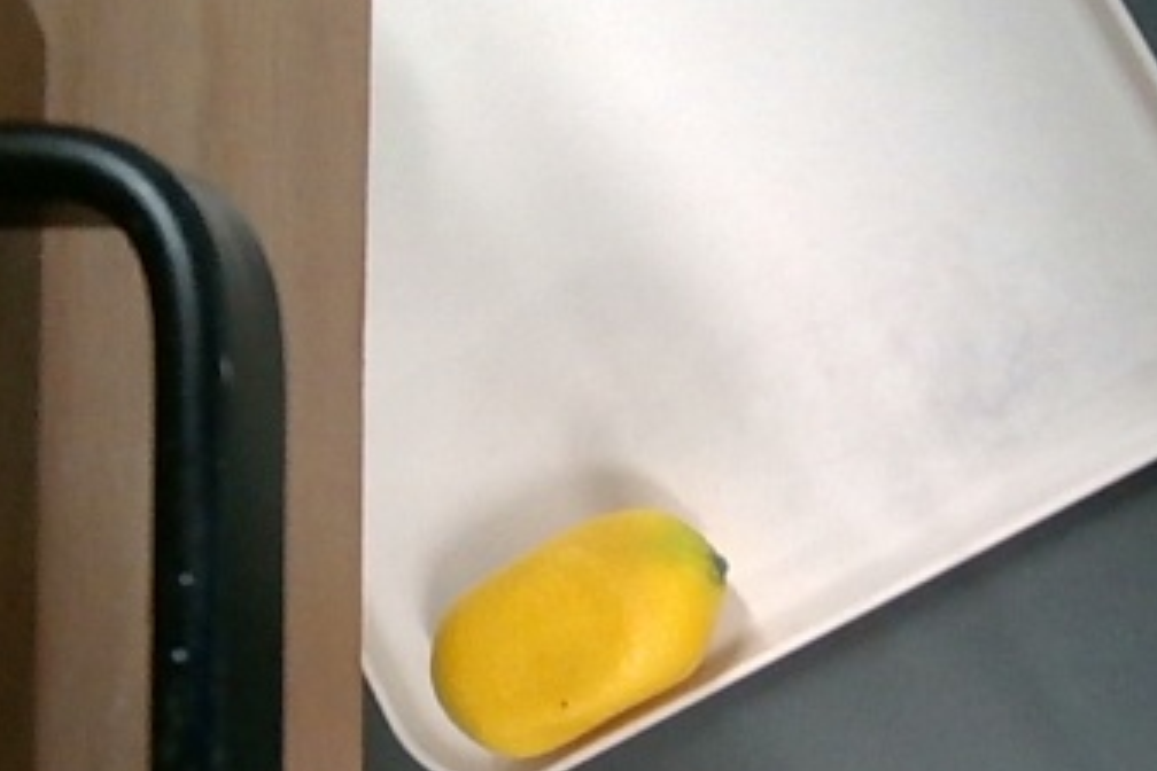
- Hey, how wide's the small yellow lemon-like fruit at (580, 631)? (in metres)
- Approx. 0.050m
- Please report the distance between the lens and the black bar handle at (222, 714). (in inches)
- Approx. 4.4in
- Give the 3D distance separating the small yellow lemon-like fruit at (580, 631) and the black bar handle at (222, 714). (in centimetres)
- Approx. 22.2cm
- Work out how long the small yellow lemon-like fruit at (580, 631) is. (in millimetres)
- Approx. 82mm
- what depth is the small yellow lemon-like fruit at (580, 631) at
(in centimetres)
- Approx. 33.4cm
